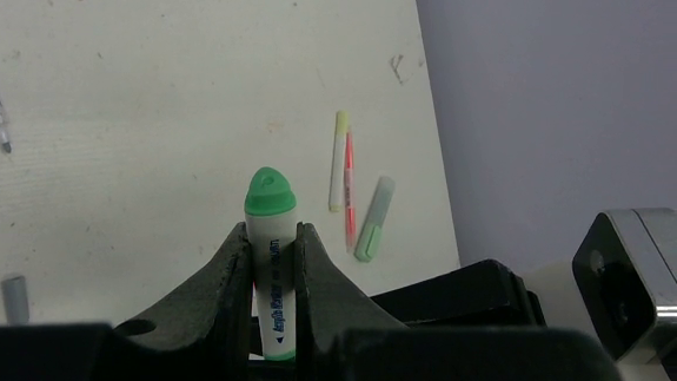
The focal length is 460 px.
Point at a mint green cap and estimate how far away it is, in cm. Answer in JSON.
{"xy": [270, 196], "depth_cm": 11.8}
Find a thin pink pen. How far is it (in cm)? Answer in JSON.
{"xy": [351, 234], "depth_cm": 55.5}
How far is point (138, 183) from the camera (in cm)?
37.8
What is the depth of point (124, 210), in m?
0.367
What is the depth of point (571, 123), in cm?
66.1
